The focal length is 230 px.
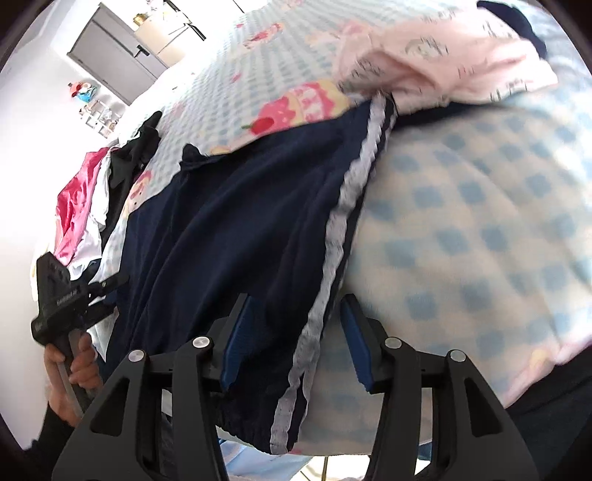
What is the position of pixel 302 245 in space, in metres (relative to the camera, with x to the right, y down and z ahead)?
(0.004, 0.002, 0.115)

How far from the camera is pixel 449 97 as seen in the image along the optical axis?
97 millimetres

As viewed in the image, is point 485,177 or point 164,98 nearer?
point 485,177

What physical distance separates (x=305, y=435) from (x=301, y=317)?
0.08 m

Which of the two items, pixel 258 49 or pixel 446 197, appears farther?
pixel 258 49

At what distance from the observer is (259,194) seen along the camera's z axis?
16.6 cm

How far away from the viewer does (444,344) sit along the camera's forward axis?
0.08 metres

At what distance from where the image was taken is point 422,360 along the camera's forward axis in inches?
2.56

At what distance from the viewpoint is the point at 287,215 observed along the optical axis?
0.448 feet

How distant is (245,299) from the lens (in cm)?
10.8

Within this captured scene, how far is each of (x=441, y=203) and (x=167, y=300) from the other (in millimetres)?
210

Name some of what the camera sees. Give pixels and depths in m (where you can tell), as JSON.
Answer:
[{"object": "pink printed garment", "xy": [437, 62]}, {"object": "blue-and-white checked blanket", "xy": [481, 229], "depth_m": 0.082}, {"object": "navy shorts", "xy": [236, 229], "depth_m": 0.161}]

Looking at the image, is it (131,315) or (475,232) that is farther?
(131,315)

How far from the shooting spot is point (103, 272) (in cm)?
30.5

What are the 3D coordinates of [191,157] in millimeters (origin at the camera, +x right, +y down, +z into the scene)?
(-117, -95, 227)

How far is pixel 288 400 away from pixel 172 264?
14.2cm

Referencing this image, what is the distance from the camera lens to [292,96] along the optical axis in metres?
0.23
